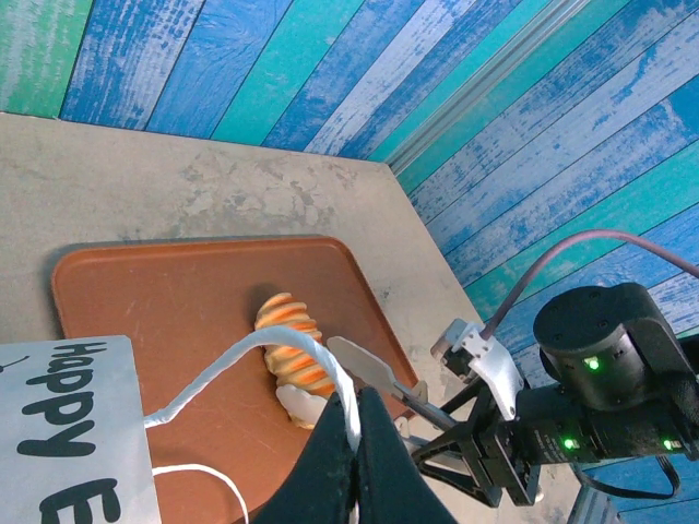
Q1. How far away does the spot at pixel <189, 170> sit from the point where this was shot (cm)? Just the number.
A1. 52.0

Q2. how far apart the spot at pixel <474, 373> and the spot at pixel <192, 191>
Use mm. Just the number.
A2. 374

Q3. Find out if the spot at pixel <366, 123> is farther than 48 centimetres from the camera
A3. Yep

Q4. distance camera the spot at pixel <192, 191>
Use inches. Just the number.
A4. 19.9

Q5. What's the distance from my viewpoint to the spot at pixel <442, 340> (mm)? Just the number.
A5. 343

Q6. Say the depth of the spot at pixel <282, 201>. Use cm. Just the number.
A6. 60.9

